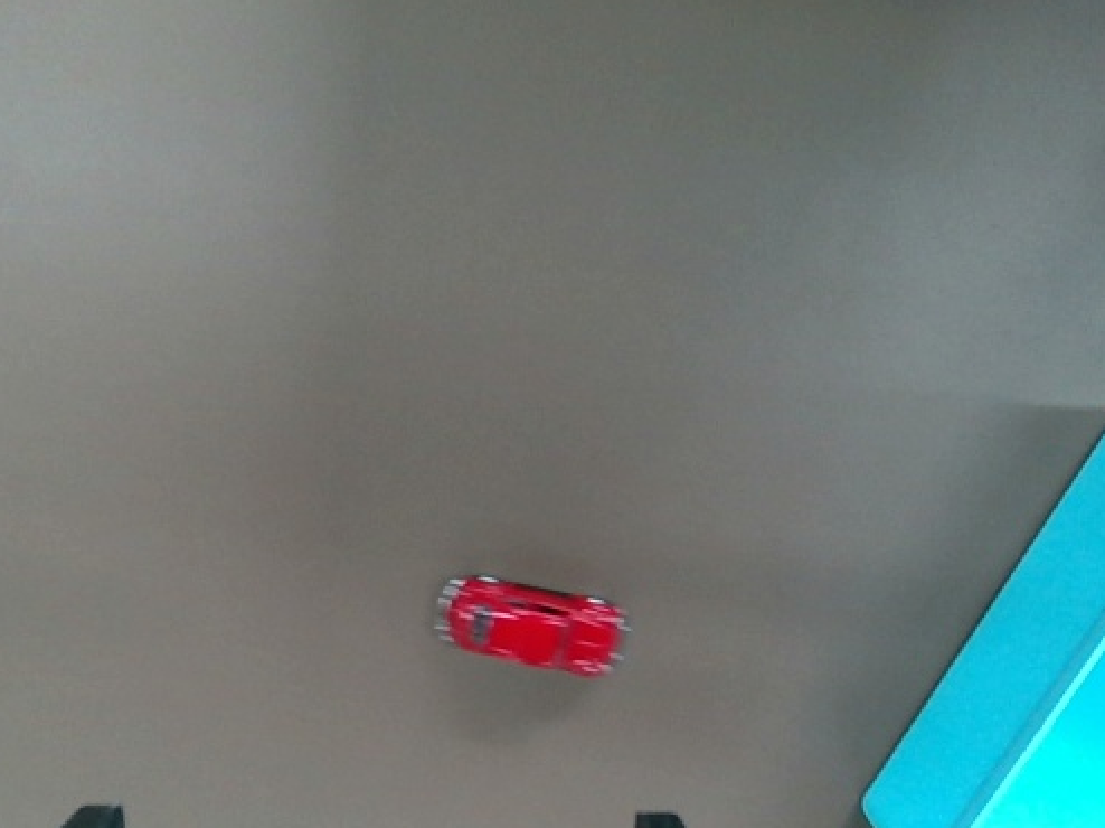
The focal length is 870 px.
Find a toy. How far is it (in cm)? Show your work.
Position in the image: (531, 625)
Edge pixels: (439, 608), (619, 643)
Span in the image = √((619 − 439)² + (643 − 608)²) = 183 px
Actual span ≈ 9.8 cm
Distance = focal length × actual span ÷ span in the image = 870 × 9.8 ÷ 183 = 46.6 cm
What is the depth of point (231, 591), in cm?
47.4
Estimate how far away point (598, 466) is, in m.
0.455
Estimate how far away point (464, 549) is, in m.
0.467
